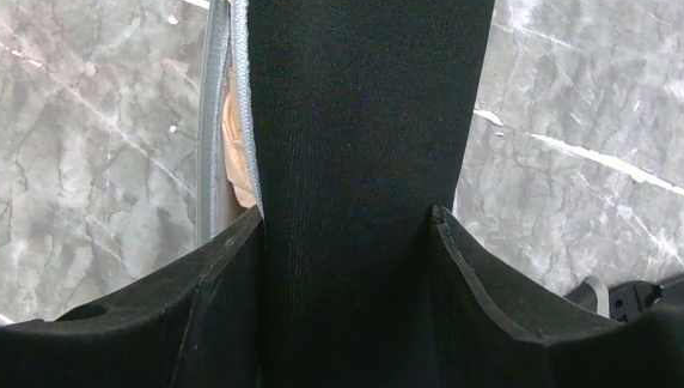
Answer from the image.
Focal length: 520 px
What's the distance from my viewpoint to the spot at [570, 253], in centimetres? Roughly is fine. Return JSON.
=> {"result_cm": 21}
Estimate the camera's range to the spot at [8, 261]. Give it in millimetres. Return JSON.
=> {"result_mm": 186}
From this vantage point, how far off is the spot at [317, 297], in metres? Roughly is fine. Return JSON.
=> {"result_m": 0.13}
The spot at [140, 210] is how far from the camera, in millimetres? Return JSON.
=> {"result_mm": 187}
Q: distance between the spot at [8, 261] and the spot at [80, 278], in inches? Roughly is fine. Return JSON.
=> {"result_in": 1}
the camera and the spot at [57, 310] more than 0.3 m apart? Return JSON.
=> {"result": false}
